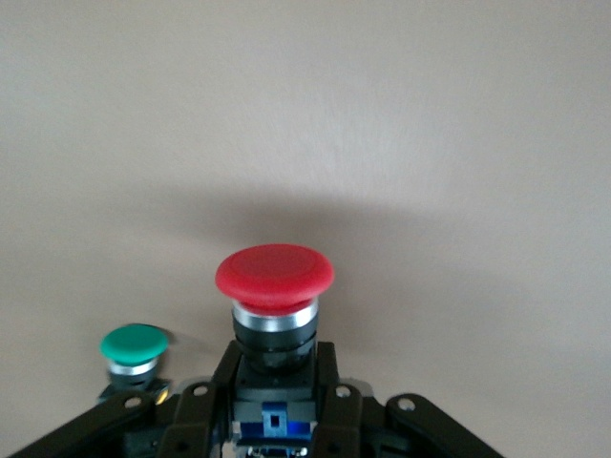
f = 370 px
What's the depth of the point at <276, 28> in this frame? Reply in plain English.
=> Close to 22.2cm.
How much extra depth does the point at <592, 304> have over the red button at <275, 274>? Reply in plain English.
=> Something like 11.9cm.
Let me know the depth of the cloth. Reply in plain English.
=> I can't find the cloth in this picture.
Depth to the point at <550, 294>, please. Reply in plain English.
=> About 24.2cm from the camera.
